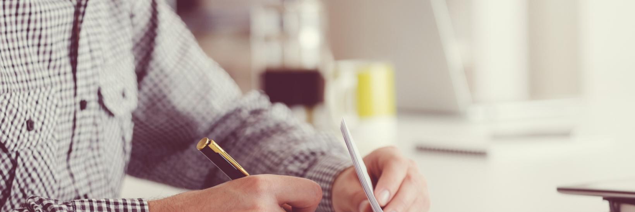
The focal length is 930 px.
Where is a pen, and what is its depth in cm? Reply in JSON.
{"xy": [221, 159], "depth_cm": 77.6}
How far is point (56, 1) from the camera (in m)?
0.997
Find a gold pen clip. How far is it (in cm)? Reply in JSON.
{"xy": [221, 152], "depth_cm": 76.9}
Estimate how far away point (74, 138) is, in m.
1.009
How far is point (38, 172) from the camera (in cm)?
94.4
